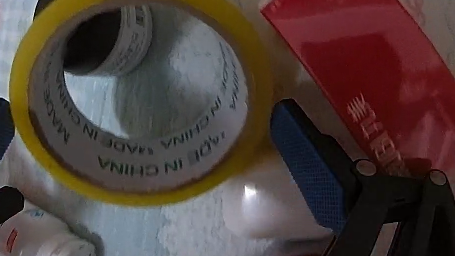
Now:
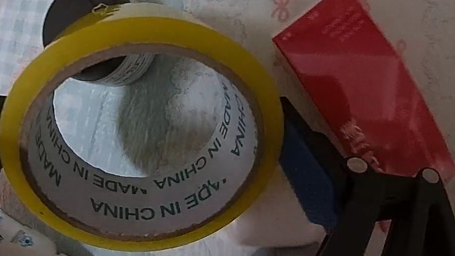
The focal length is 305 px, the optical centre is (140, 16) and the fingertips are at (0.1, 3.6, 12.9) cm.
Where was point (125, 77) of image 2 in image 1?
[124, 62]
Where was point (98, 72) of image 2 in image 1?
[96, 54]
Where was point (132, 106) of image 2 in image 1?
[134, 94]
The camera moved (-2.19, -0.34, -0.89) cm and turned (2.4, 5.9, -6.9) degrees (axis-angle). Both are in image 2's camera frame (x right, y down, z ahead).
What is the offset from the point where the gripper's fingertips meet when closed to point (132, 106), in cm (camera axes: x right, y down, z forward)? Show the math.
Same point in image 1: (134, 94)
Lens distortion: small
Corrected for the turn = (134, 94) rotated by (-2.4, -5.9, 6.9) degrees = (92, 105)
Shift in x = 92 − 132 = -40 px
Pixels from centre = 92 − 140 = -48 px
Depth = (focal length × move right − pixels from centre × move ahead) ÷ shift = (305 × (-2.19) − (-48) × (-0.89)) ÷ (-40) = (-667.95 − 42.72) ÷ (-40) = -710.67 ÷ (-40) = 17.8 cm
Right of the camera ≈ -0.5 cm
Down from the camera ≈ 5.4 cm
From the fingertips = (right, down, depth) − fingertips = (-0.5, 5.4, 17.8) − (0.1, 3.6, 12.9) = (-0.6, 1.8, 4.9) cm
Would closing now pinch that exact spot? no
